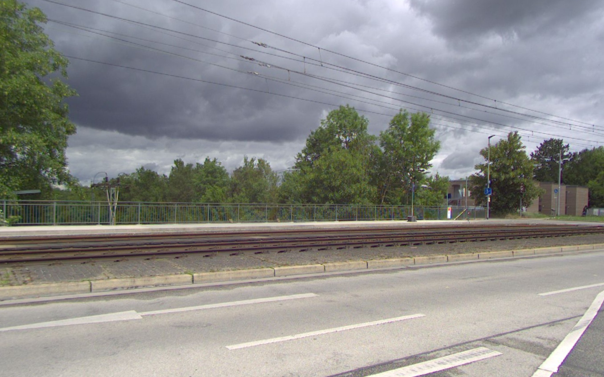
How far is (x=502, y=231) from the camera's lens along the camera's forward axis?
65.7 ft

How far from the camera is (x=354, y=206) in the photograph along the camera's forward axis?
34888 mm

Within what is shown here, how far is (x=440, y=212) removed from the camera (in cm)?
4641

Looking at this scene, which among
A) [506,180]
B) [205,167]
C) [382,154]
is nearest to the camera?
[382,154]

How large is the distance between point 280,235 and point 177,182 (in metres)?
51.4

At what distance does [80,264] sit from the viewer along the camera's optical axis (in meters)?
8.36

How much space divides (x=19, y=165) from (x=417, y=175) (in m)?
32.5

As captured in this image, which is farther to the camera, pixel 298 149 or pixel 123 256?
pixel 298 149

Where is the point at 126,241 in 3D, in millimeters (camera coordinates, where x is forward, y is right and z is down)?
(12285, -5040, 1455)

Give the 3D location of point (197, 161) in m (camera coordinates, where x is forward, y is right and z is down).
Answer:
(69.39, -16.74, -4.09)

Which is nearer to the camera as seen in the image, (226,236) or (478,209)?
(226,236)

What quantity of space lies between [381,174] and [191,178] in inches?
1113

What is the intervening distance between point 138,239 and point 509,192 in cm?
4905

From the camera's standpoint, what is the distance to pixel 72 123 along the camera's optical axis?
2383 cm

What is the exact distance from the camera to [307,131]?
174 feet

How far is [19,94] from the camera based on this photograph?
70.5ft

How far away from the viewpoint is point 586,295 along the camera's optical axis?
7.77 metres

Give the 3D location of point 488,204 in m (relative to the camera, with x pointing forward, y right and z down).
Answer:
(53.09, 21.82, 1.90)

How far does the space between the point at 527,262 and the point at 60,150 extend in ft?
75.0

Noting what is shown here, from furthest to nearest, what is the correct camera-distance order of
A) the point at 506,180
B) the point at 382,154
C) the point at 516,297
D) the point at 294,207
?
the point at 506,180 > the point at 382,154 > the point at 294,207 > the point at 516,297

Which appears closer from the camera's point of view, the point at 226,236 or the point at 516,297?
the point at 516,297

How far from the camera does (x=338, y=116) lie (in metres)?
46.8

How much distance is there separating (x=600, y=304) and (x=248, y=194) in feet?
153
